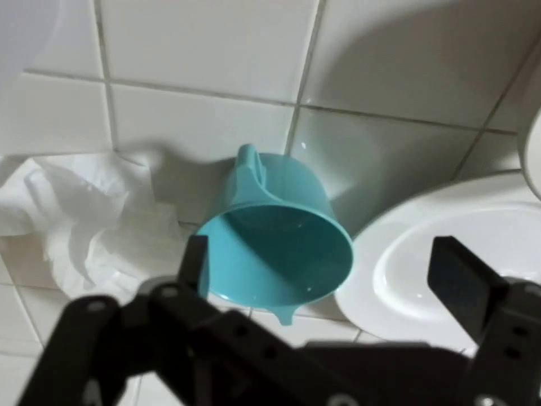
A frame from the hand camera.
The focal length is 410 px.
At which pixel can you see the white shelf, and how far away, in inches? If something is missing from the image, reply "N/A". N/A
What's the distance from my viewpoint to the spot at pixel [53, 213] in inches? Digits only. 10.6
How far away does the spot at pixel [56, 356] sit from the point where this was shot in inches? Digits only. 3.4
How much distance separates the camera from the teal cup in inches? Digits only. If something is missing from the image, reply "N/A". 11.3
